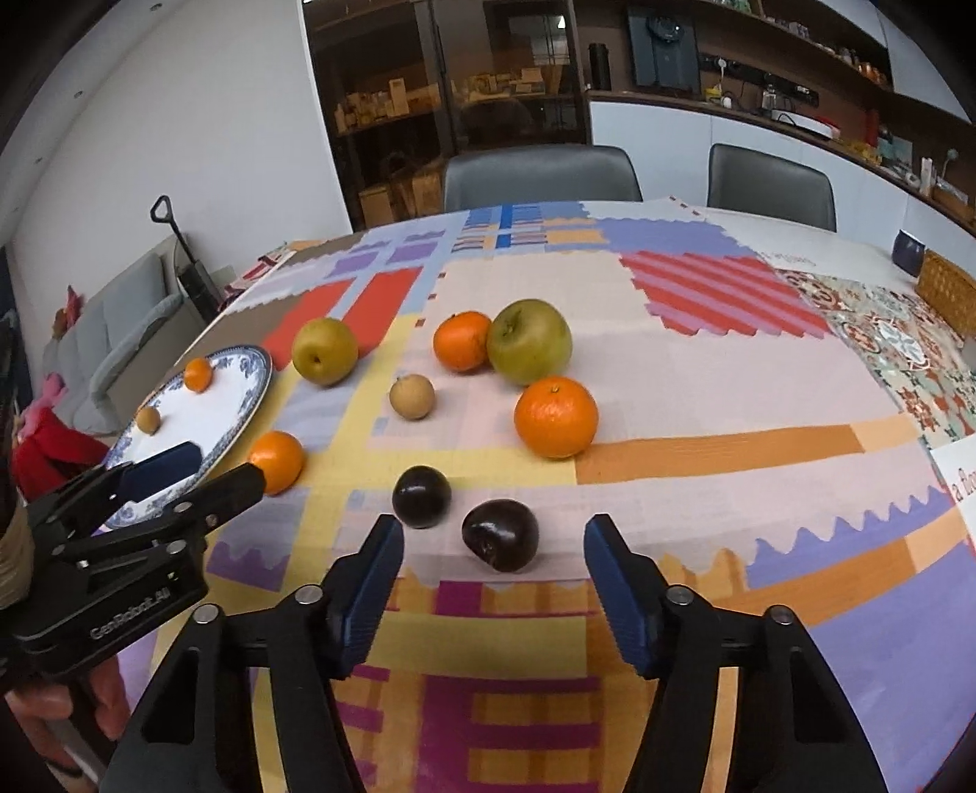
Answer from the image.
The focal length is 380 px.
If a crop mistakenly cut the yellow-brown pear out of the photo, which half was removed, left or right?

left

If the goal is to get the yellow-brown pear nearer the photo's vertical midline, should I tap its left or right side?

left

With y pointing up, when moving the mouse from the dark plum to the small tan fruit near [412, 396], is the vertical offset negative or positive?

positive

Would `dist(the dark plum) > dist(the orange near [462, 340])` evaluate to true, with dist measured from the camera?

no

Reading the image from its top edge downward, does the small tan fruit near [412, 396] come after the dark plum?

no

